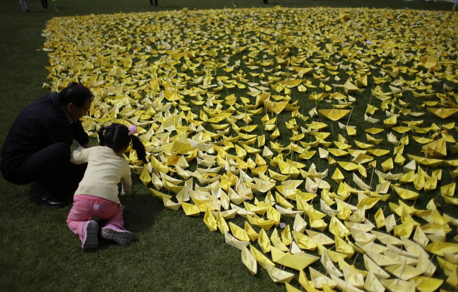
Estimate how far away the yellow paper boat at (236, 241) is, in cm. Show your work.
Edge pixels: (224, 233), (249, 244)
Actual size ≈ 17.1 cm
Size in the image = sqrt((249 - 224)^2 + (244 - 233)^2) = 27 px
Focal length ≈ 290 px
Distance = focal length * actual size / size in the image = 290 * 17.1 / 27 = 183.7 cm
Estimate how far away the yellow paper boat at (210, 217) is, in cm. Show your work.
Edge pixels: (206, 210), (216, 230)
Actual size ≈ 15.3 cm
Size in the image = sqrt((216 - 206)^2 + (230 - 210)^2) = 22 px
Distance = focal length * actual size / size in the image = 290 * 15.3 / 22 = 201.7 cm
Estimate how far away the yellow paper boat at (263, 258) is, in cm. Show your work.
Edge pixels: (249, 245), (274, 266)
Actual size ≈ 19.4 cm
Size in the image = sqrt((274 - 249)^2 + (266 - 245)^2) = 33 px
Distance = focal length * actual size / size in the image = 290 * 19.4 / 33 = 170.5 cm
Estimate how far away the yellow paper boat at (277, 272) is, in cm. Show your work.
Edge pixels: (265, 266), (293, 277)
Actual size ≈ 17.0 cm
Size in the image = sqrt((293 - 265)^2 + (277 - 266)^2) = 30 px
Distance = focal length * actual size / size in the image = 290 * 17.0 / 30 = 164.3 cm
